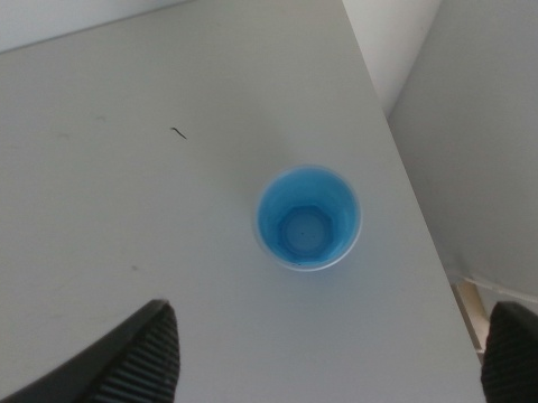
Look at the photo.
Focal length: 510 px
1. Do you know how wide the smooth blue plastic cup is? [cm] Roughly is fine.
That'd be about 7 centimetres.
